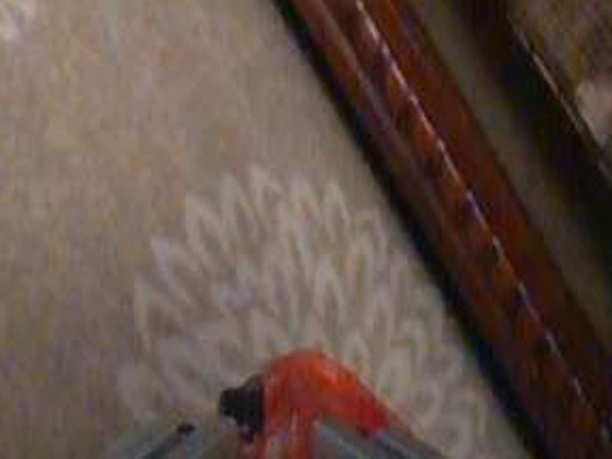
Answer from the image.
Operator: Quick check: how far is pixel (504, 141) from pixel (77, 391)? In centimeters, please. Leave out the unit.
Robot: 38.4
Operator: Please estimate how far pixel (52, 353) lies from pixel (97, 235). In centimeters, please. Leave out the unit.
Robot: 8.1
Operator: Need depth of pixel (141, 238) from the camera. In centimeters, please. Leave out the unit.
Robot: 55.9
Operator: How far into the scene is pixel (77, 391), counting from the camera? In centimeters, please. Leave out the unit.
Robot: 48.9
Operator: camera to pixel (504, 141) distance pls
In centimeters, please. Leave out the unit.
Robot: 61.5
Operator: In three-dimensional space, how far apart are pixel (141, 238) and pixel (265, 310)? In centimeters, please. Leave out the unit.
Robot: 12.7
